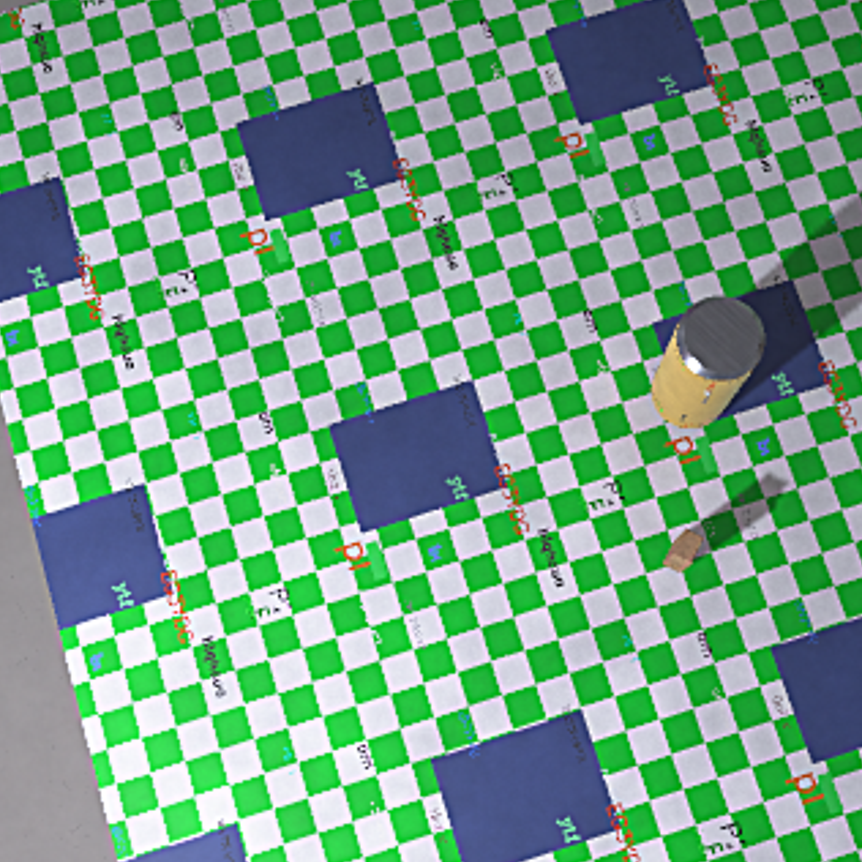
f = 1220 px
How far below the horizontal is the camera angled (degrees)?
77
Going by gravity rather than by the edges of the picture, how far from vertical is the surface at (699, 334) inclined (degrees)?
88
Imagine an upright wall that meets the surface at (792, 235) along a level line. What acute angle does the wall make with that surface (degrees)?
90
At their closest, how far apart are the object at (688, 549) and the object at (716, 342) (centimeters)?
7.8
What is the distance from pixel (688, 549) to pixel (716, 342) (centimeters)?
14.0
